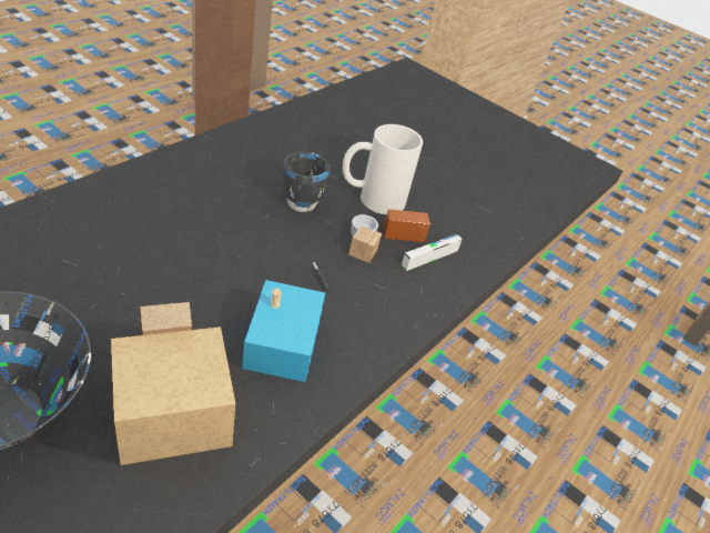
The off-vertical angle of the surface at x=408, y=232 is 0 degrees.
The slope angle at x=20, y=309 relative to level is 58 degrees.
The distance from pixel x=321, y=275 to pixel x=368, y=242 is 8.0 cm.
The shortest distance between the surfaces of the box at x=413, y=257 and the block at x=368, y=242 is 3.9 cm.
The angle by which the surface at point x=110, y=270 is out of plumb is 90 degrees.
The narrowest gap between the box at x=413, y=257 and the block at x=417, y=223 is 2.4 cm.
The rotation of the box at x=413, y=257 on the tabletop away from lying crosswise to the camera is 36 degrees.
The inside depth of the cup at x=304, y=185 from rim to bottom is 6.4 cm.
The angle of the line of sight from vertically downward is 48 degrees.
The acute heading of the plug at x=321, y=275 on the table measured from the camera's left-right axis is 67 degrees.
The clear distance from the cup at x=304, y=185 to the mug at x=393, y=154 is 2.6 cm.
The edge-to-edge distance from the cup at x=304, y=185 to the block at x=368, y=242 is 7.9 cm.
